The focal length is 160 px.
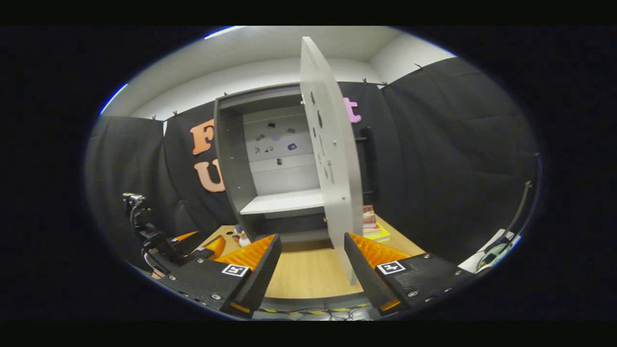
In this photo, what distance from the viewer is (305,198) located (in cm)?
79.0

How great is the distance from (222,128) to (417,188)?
1386 millimetres

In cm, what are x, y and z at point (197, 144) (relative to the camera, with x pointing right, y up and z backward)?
(-91.9, 30.3, -98.6)

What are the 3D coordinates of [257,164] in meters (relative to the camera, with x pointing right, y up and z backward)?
(-0.336, 0.094, -0.943)

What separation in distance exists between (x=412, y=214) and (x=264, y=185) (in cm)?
124.2

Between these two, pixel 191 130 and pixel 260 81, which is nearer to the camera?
pixel 191 130

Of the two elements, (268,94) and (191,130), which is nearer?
(268,94)

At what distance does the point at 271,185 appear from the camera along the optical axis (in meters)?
0.971

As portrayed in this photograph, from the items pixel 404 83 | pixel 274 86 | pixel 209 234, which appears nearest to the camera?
pixel 274 86

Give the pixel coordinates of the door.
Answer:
[332, 159]

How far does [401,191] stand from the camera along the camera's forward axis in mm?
1122

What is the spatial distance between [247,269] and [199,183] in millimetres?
1308

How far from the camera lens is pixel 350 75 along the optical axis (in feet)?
4.699

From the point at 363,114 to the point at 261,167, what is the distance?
885mm

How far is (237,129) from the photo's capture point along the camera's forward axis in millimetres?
739

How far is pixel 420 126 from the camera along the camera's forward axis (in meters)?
0.891

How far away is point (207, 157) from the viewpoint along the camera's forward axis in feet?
3.347

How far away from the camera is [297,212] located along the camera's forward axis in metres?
1.118
